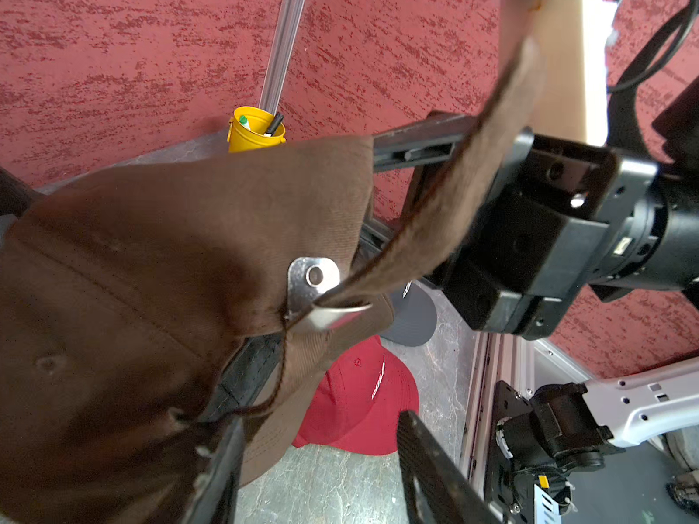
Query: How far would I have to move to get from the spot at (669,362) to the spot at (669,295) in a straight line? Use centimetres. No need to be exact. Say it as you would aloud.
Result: Fifteen centimetres.
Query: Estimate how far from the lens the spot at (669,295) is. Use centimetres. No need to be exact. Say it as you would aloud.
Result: Fifty-nine centimetres.
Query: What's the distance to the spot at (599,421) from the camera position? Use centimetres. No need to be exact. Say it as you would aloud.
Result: Thirty-seven centimetres.
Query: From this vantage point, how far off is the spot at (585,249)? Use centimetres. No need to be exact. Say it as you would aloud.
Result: Eleven centimetres.
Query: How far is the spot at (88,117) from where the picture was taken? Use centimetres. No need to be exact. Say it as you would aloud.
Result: Thirty-nine centimetres.
